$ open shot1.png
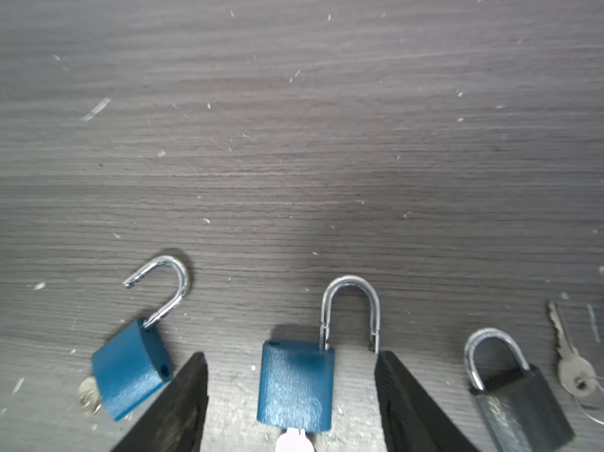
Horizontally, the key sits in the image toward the right.
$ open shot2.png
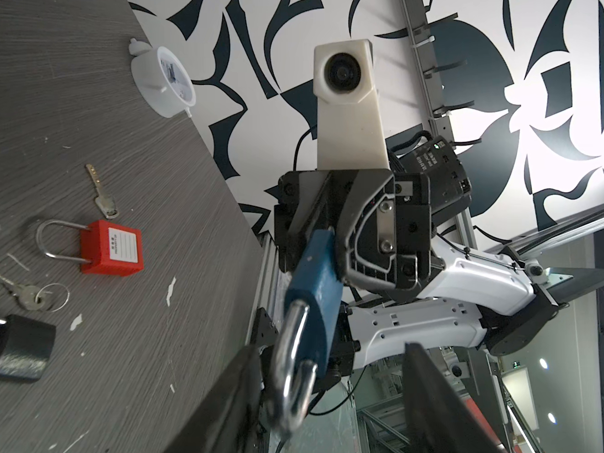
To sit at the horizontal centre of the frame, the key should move right.
